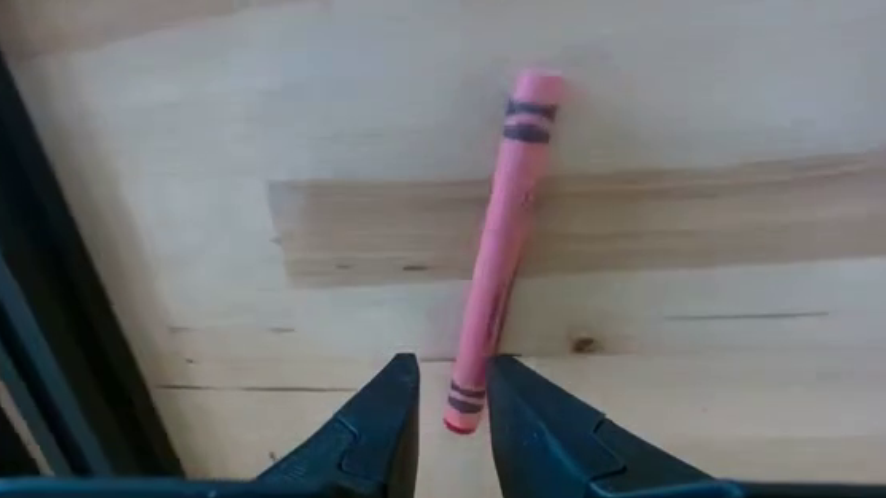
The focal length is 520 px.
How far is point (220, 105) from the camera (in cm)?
10.3
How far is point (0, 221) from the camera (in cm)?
10.7
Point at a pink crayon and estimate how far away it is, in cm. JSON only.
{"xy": [503, 239], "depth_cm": 10.1}
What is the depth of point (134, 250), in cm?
12.3
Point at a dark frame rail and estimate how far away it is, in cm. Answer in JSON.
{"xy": [11, 287], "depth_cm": 11.1}
